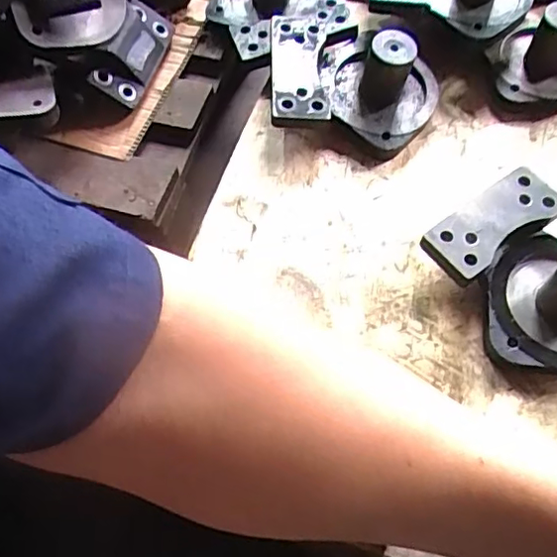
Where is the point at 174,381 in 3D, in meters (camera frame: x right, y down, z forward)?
(-0.032, 0.032, 0.182)

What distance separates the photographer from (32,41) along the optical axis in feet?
1.913

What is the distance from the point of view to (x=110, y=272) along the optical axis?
0.171 m

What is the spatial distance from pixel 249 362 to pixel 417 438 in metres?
0.064

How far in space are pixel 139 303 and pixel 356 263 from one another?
0.411 m

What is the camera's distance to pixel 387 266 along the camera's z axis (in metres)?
0.570

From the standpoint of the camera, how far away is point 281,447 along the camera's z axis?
187mm

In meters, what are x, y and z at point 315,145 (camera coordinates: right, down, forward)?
(0.038, -0.137, 0.606)

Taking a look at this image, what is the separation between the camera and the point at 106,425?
181 millimetres

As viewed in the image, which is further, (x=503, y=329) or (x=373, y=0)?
(x=373, y=0)

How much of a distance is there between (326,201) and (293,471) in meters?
0.429

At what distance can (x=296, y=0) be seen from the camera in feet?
2.077

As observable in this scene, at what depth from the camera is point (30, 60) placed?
0.615m

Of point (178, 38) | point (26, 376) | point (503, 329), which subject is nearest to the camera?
point (26, 376)

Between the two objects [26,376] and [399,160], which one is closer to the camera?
[26,376]

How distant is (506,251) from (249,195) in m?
0.252

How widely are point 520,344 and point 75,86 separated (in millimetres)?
514

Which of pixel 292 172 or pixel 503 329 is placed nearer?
pixel 503 329

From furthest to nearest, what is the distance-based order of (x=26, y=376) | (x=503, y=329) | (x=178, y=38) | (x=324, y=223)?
(x=178, y=38)
(x=324, y=223)
(x=503, y=329)
(x=26, y=376)

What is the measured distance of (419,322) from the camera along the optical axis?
1.803 ft

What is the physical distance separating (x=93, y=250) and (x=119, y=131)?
532mm

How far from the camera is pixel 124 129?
65.8 centimetres

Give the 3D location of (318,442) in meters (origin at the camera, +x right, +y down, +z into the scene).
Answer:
(0.013, 0.052, 0.189)
